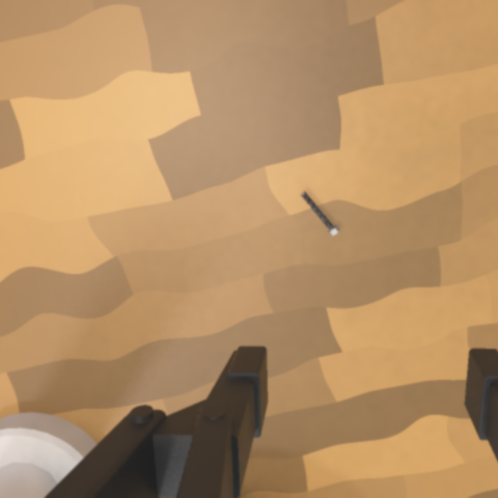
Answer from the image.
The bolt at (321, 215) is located 175 mm from the end effector's fingertips.
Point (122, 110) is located 225 mm from the end effector's fingertips.
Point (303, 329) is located 192 mm from the end effector's fingertips.
